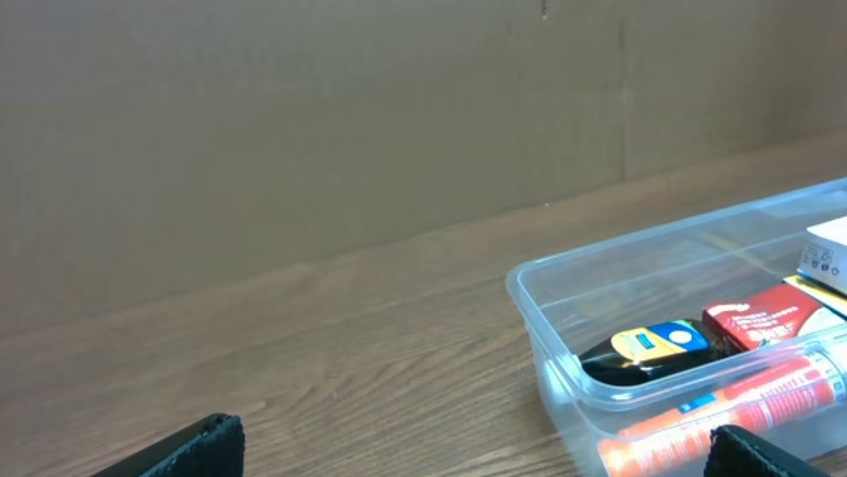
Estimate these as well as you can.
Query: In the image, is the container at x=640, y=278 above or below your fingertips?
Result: Above.
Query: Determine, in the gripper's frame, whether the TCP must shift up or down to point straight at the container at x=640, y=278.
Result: down
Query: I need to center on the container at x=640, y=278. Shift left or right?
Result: right
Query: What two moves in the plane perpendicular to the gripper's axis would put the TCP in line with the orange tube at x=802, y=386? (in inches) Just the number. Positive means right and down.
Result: (6.5, 3.4)
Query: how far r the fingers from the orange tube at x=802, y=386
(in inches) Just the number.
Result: 8.7
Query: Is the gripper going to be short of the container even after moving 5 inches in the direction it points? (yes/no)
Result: Yes.
